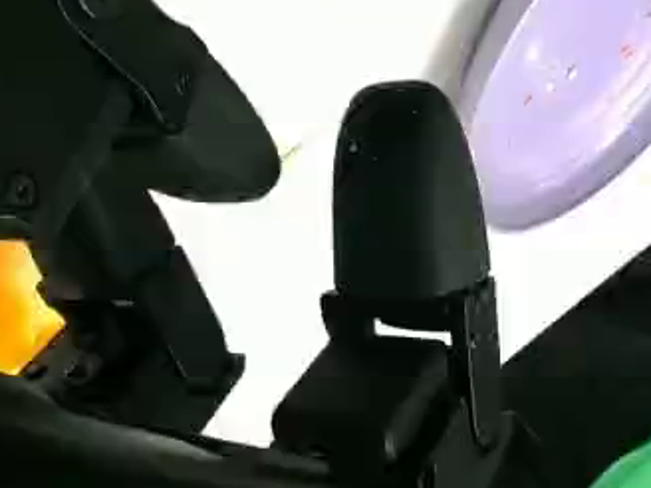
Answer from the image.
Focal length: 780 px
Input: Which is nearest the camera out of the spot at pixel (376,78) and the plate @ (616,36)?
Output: spot at pixel (376,78)
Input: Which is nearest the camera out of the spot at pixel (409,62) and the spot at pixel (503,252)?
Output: spot at pixel (409,62)
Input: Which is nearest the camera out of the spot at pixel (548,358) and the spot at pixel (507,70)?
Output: spot at pixel (507,70)
